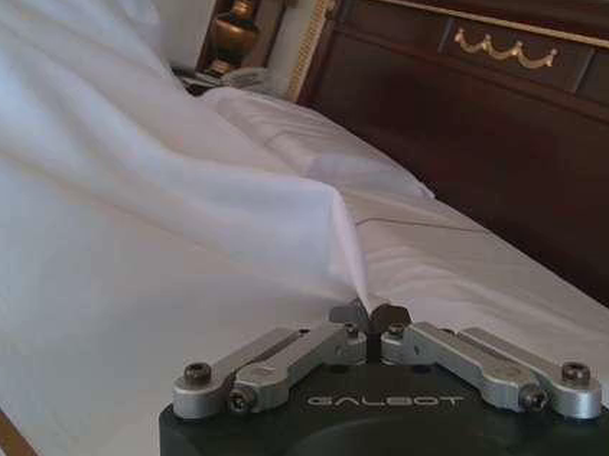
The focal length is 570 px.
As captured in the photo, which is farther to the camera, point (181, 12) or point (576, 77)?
point (181, 12)

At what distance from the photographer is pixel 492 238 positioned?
3.424ft

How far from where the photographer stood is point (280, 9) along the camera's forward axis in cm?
259.3

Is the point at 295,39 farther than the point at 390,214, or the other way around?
the point at 295,39

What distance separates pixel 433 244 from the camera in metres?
0.900

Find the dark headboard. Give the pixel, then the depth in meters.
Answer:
(562, 124), 1.123 meters

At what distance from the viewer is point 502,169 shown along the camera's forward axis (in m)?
1.250

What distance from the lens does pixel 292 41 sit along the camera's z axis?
243.3 cm

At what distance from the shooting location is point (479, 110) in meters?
1.336

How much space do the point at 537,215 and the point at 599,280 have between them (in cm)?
19.2

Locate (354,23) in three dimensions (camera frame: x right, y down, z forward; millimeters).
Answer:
(172, -709, 1907)

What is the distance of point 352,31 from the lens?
1.912 meters

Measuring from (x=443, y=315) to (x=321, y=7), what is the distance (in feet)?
5.919

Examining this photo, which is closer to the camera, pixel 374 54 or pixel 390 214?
pixel 390 214

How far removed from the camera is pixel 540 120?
1.173m

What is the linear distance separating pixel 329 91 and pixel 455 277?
135.3cm

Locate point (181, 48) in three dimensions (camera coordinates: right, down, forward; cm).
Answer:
(-78.4, -114.6, 356.6)

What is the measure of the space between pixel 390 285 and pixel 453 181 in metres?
0.640
